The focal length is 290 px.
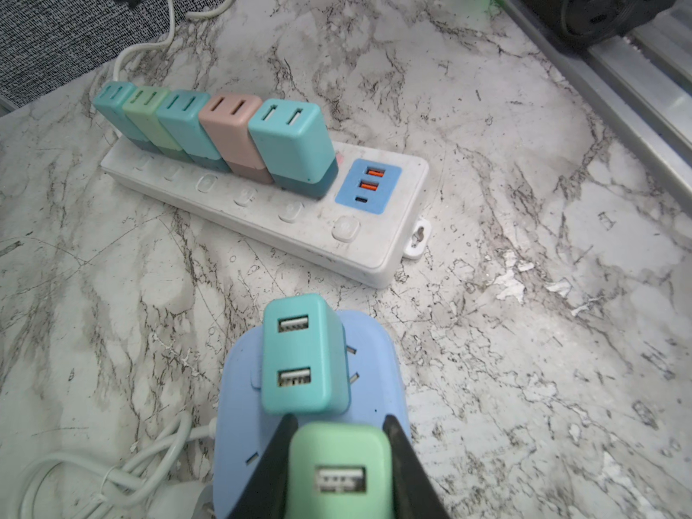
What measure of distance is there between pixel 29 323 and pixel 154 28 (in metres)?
0.463

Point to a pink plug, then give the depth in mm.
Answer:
(230, 121), 164 mm

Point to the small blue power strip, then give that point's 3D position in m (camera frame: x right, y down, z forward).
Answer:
(379,360), at (0.013, 0.038, 0.116)

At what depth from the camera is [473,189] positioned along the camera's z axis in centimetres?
19.8

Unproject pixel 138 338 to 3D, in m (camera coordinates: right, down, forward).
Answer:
(-0.153, 0.055, 0.206)

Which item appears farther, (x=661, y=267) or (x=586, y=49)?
(x=586, y=49)

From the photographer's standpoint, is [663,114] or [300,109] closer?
[300,109]

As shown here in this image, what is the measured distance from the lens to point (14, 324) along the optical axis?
0.238 metres

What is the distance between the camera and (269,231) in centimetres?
18.6

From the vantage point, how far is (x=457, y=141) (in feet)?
0.707

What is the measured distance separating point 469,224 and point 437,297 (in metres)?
0.050

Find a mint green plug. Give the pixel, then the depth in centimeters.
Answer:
(336, 476), 6.6 centimeters

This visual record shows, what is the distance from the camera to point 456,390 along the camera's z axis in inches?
6.03

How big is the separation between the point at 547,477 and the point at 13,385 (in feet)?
1.172

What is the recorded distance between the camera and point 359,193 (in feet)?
0.589

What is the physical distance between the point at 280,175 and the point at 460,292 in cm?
12.8

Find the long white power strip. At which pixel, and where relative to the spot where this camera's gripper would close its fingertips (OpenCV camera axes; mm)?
(314, 224), offset (-16, -72, 84)

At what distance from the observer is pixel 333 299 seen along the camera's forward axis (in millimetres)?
187

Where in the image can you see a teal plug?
[302, 355]

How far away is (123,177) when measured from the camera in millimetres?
251

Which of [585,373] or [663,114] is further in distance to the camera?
[663,114]

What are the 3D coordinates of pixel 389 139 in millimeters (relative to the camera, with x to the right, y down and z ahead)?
(34, -88, 231)
